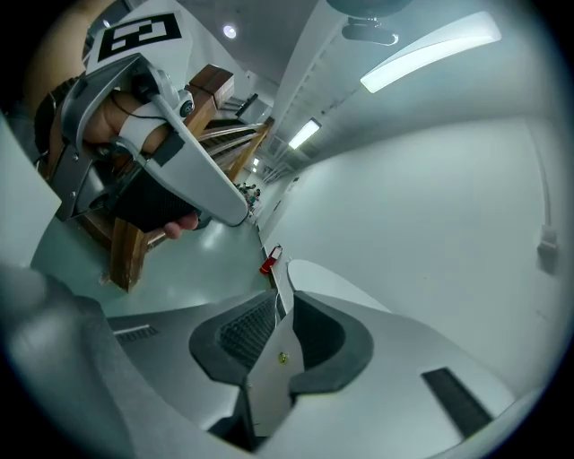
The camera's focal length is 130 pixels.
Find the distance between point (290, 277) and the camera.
0.31m
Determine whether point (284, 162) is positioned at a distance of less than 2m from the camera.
no
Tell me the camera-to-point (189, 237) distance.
1.78m
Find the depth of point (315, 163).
2.96m
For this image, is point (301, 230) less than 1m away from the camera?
no
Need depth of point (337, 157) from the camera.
2.10m
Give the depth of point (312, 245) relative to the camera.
1.46m
